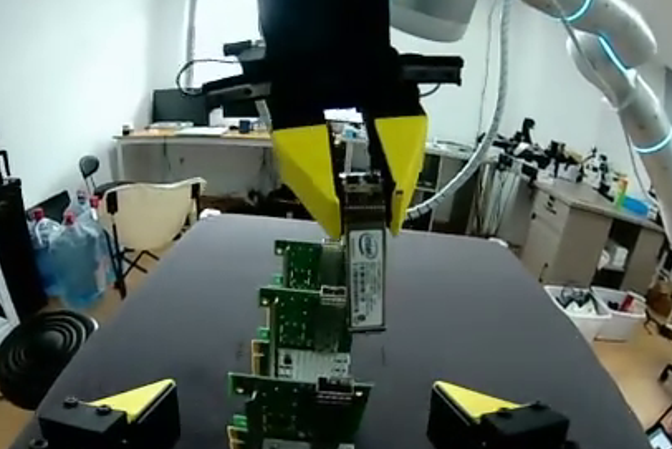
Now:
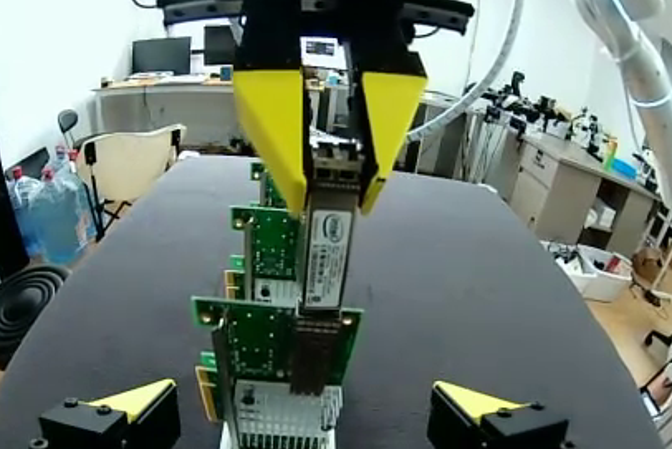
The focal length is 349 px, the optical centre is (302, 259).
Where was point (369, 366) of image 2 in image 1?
[381, 421]
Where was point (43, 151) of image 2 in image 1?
[64, 195]
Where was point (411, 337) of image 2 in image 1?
[421, 393]
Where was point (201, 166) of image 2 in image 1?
[225, 223]
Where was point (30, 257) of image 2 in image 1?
[49, 298]
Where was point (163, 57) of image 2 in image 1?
[182, 107]
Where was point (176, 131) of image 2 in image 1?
[196, 185]
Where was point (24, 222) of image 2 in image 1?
[43, 264]
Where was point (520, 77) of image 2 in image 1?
[530, 123]
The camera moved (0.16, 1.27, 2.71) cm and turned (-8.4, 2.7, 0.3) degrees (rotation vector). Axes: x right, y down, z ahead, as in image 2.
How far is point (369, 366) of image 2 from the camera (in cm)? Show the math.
Same point in image 1: (381, 421)
Lens distortion: too large to triangulate
Depth ≈ 29.0 cm
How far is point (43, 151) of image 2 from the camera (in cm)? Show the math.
Same point in image 1: (64, 195)
Lens distortion: too large to triangulate
Depth ≈ 181.3 cm
